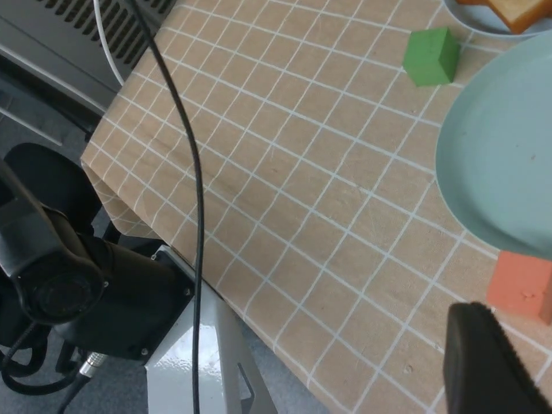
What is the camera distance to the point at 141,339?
0.525 metres

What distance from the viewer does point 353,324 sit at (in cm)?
41.9

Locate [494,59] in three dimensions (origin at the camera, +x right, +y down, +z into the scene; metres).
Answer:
(0.176, -0.119, 0.411)

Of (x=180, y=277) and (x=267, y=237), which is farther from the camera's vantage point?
(x=180, y=277)

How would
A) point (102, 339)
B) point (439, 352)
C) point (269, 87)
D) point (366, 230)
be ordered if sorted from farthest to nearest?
point (269, 87) → point (102, 339) → point (366, 230) → point (439, 352)

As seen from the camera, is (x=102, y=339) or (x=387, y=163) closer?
(x=387, y=163)

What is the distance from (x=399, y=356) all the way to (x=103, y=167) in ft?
1.685

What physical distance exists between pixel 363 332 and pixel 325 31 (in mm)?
337

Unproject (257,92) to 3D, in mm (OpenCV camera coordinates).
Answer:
(-20, -132, 606)

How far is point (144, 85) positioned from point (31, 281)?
0.422 metres

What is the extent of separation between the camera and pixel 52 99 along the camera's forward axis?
0.889 metres

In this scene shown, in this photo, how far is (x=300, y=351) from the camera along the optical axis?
44.0 cm

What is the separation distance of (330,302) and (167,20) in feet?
1.780

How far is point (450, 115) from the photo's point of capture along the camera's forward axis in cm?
41.5

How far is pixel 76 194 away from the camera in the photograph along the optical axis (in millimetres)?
1212

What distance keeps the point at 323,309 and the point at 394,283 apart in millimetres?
68

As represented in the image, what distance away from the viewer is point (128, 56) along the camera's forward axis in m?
0.934

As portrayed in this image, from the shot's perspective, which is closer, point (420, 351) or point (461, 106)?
point (420, 351)

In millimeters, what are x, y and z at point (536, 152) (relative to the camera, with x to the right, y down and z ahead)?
(194, -41, 379)

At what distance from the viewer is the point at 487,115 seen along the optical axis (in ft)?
1.357

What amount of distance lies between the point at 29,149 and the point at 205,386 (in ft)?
3.271

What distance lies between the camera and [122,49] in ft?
3.039

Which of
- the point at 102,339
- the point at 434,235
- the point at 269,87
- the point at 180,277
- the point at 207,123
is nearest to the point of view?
the point at 434,235
